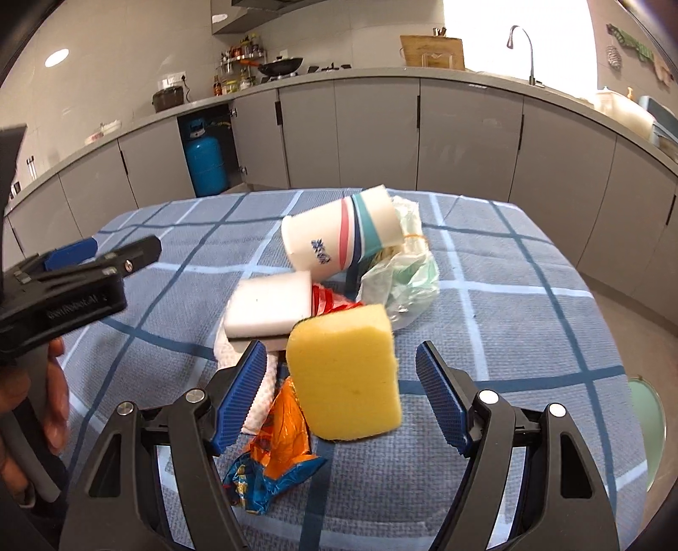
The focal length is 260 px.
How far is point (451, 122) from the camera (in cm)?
85.6
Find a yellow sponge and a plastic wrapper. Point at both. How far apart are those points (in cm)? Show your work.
Yellow sponge: at (342, 364), depth ≈ 11.7 cm
Plastic wrapper: at (401, 278), depth ≈ 19.0 cm
Gap across the image ≈ 6.0 cm
Depth gap = 19.0 - 11.7 = 7.3 cm
Straight-line distance = sqrt(gap across the image^2 + depth gap^2) = sqrt(6.0^2 + 7.3^2) = 9.4 cm
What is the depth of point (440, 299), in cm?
22.1
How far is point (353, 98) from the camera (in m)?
1.015
